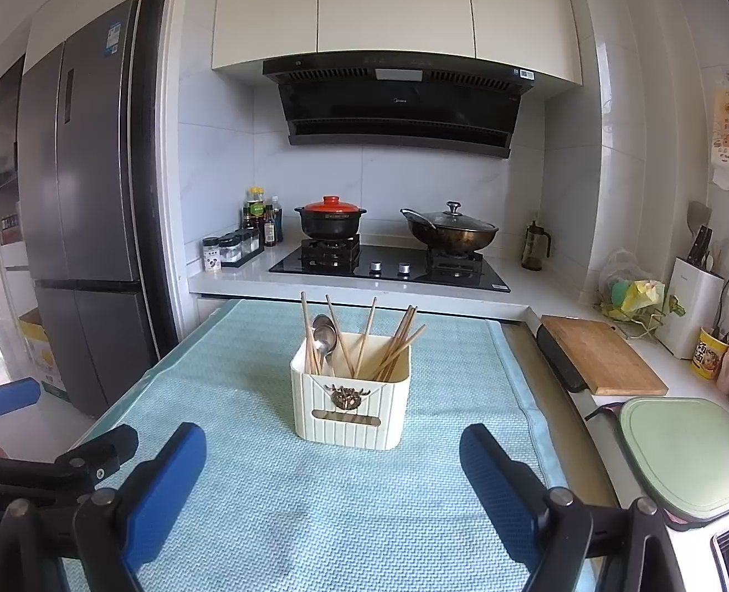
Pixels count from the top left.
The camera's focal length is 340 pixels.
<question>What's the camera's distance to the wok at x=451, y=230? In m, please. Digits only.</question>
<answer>1.04</answer>
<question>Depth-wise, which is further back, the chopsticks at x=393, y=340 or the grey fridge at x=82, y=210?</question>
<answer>grey fridge</answer>
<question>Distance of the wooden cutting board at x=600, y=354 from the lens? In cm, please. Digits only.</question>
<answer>60</answer>
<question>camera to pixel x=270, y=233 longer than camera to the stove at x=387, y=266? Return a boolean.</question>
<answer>True</answer>
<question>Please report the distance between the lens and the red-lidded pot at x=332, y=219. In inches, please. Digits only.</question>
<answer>45</answer>
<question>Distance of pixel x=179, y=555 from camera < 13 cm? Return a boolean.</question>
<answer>False</answer>
